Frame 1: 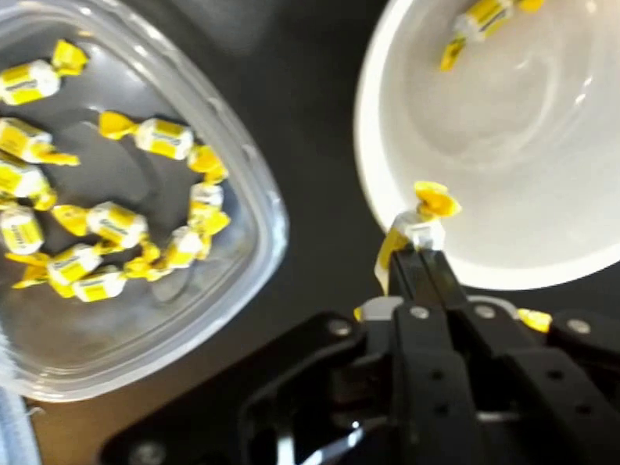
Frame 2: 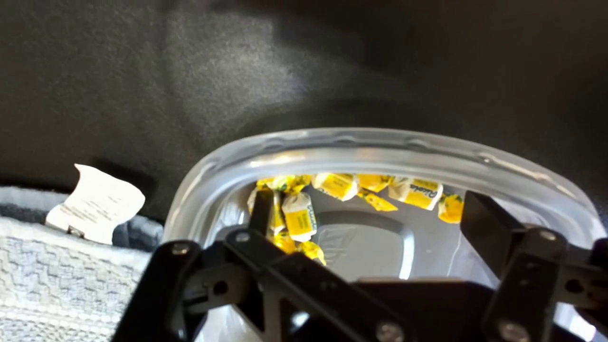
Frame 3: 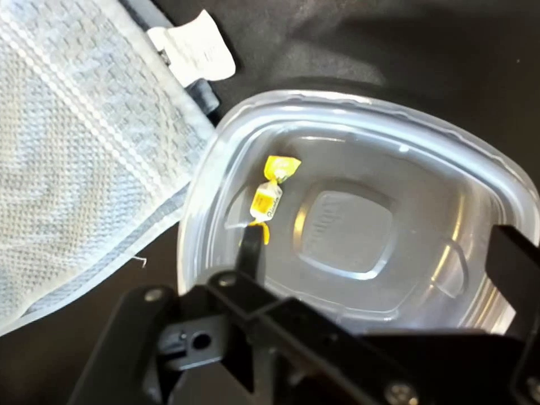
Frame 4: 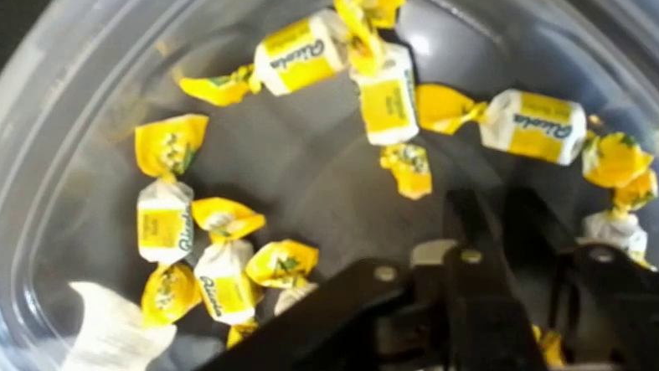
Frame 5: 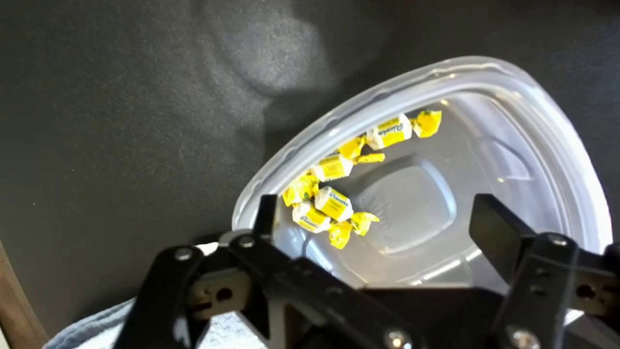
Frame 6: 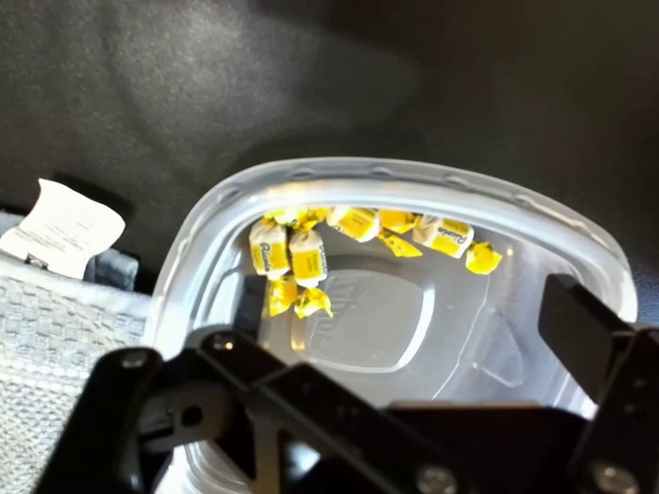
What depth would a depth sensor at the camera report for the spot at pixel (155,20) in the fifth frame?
The depth of the spot at pixel (155,20) in the fifth frame is 19.3 cm.
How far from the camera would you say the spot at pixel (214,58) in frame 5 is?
The estimated depth of the spot at pixel (214,58) in frame 5 from the camera is 20.0 cm.
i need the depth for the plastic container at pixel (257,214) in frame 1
The plastic container at pixel (257,214) in frame 1 is at a depth of 30.4 cm.
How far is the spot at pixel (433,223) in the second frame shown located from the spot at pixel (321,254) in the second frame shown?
As the crow flies, the spot at pixel (433,223) in the second frame shown to the spot at pixel (321,254) in the second frame shown is 6.1 cm.
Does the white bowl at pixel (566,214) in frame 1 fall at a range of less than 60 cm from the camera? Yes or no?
yes
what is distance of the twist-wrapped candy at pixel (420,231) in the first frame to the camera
In camera coordinates, the twist-wrapped candy at pixel (420,231) in the first frame has a depth of 17.3 cm.
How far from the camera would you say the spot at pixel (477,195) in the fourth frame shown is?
Looking through the camera, the spot at pixel (477,195) in the fourth frame shown is about 16.4 cm away.
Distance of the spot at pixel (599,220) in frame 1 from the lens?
The camera sees the spot at pixel (599,220) in frame 1 at a depth of 26.4 cm.
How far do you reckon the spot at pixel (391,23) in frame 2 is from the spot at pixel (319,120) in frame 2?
The real-world distance between the spot at pixel (391,23) in frame 2 and the spot at pixel (319,120) in frame 2 is approximately 5.2 cm.
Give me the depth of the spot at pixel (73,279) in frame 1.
From where the picture was taken, the spot at pixel (73,279) in frame 1 is about 30.5 cm away.
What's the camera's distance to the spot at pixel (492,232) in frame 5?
Measured from the camera, the spot at pixel (492,232) in frame 5 is 14.3 cm away.
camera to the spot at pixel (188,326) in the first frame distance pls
In camera coordinates, the spot at pixel (188,326) in the first frame has a depth of 32.4 cm.
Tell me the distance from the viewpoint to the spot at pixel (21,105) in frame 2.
From where the picture was taken, the spot at pixel (21,105) in frame 2 is about 16.4 cm away.
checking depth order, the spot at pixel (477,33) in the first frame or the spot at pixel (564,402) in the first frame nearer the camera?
Between the spot at pixel (564,402) in the first frame and the spot at pixel (477,33) in the first frame, the nearer to the camera turns out to be the spot at pixel (564,402) in the first frame.
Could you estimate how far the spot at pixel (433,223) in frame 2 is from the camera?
The depth of the spot at pixel (433,223) in frame 2 is 18.2 cm.
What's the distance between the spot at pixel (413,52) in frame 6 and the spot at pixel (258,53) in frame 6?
The Euclidean distance from the spot at pixel (413,52) in frame 6 to the spot at pixel (258,53) in frame 6 measures 5.8 cm.
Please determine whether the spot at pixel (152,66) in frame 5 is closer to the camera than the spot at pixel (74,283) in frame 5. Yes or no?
yes
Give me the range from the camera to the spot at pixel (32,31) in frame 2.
The estimated depth of the spot at pixel (32,31) in frame 2 from the camera is 15.2 cm.
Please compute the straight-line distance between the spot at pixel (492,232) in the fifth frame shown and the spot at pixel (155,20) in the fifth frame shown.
Between the spot at pixel (492,232) in the fifth frame shown and the spot at pixel (155,20) in the fifth frame shown, the distance is 19.7 cm.
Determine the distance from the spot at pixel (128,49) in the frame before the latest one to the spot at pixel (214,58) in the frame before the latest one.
The 3D distance between the spot at pixel (128,49) in the frame before the latest one and the spot at pixel (214,58) in the frame before the latest one comes to 4.9 cm.
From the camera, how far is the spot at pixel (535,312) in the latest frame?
The spot at pixel (535,312) in the latest frame lies at roughly 22.3 cm from the camera.
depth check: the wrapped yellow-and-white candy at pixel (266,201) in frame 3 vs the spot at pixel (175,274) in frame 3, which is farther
Of the two, the wrapped yellow-and-white candy at pixel (266,201) in frame 3 and the spot at pixel (175,274) in frame 3, the farther is the spot at pixel (175,274) in frame 3.
